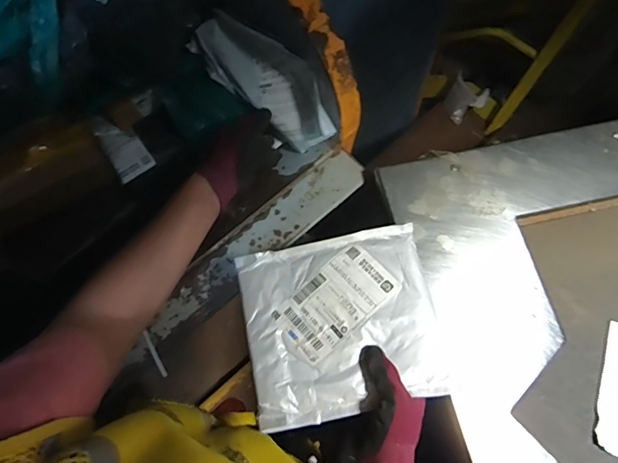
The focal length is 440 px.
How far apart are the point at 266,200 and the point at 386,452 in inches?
13.70

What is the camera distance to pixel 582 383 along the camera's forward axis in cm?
54.4

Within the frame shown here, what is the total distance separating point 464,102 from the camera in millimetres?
1580

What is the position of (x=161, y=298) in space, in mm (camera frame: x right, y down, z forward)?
(-160, 73, 464)

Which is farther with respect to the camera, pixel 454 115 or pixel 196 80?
pixel 454 115

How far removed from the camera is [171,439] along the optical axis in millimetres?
316

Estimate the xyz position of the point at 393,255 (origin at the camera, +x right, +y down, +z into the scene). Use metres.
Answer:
(0.093, 0.026, 0.490)

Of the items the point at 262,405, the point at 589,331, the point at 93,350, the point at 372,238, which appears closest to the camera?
the point at 93,350

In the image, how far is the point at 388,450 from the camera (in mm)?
401

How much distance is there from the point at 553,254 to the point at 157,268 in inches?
20.16

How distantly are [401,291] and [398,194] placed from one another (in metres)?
0.15

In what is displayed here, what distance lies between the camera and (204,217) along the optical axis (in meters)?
0.50

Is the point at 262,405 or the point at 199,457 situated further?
the point at 262,405

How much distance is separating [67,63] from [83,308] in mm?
284

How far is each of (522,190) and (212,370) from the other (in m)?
0.95

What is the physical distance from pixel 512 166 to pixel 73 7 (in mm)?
578

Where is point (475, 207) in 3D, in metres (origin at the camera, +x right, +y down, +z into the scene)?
(0.215, -0.032, 0.583)

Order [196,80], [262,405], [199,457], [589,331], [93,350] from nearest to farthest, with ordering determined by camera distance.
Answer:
[199,457] → [93,350] → [262,405] → [589,331] → [196,80]

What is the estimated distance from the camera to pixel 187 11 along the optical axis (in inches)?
19.93

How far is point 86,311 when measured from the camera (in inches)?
15.66

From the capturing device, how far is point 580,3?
1123 millimetres

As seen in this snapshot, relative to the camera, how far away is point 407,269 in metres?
0.48
